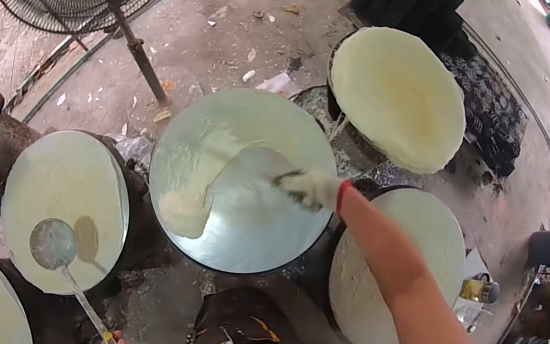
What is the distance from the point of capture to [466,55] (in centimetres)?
165.7

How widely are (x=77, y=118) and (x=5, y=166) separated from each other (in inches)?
36.13

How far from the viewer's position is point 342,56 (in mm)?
659

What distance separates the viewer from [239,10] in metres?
1.673

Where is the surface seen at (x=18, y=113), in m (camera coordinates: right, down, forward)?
(-1.721, -0.422, 1.402)

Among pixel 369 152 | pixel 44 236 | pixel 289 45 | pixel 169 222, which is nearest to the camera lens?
pixel 44 236

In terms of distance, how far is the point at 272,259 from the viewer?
1.882 ft

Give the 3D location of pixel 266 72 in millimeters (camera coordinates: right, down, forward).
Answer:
(-38, -554, 1576)

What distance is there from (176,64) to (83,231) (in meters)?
1.225

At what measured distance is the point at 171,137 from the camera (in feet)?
1.956

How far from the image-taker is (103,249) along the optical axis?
0.537 m

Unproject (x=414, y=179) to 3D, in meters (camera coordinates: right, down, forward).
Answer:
(0.823, 0.039, 1.586)

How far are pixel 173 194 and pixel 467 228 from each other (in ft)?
6.116

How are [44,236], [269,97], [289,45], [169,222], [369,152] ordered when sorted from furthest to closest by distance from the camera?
[289,45], [369,152], [269,97], [169,222], [44,236]

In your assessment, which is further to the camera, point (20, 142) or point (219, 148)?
point (20, 142)

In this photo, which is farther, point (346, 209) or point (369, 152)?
point (369, 152)

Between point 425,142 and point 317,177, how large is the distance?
1.016ft

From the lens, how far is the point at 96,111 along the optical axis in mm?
1417

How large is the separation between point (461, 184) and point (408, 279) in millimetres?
1698

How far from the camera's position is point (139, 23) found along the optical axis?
1575mm

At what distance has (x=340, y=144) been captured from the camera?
3.120ft

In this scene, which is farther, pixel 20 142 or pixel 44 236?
pixel 20 142

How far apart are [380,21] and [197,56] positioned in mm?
1076
